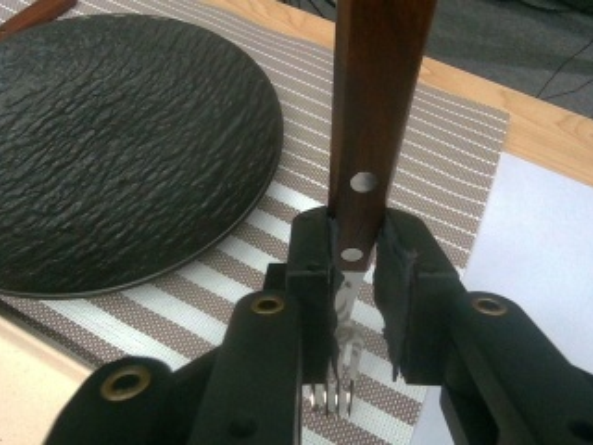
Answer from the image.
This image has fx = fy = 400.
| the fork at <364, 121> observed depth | 0.068 m |
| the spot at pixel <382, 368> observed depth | 0.199 m |
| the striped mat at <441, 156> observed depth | 0.269 m |
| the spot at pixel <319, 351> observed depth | 0.077 m |
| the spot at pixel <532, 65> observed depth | 1.300 m |
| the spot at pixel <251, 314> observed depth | 0.067 m |
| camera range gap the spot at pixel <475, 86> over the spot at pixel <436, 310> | 0.265 m |
